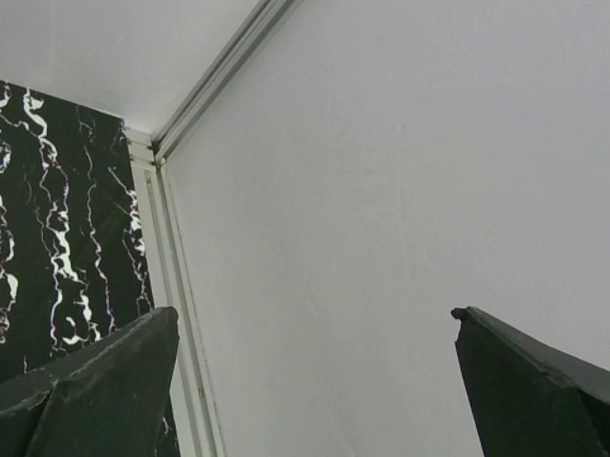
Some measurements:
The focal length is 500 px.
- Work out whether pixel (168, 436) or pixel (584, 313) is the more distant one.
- pixel (168, 436)
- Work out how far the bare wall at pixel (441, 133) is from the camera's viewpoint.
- Estimated at 0.442 m.
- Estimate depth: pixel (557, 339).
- The depth is 0.346 m.
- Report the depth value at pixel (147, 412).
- Its depth is about 0.122 m.
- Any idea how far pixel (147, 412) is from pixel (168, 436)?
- 0.434 m or so.
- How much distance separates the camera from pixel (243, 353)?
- It's 0.590 m away.
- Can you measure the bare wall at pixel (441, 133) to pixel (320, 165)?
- Around 0.146 m.
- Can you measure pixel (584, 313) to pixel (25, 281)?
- approx 0.504 m
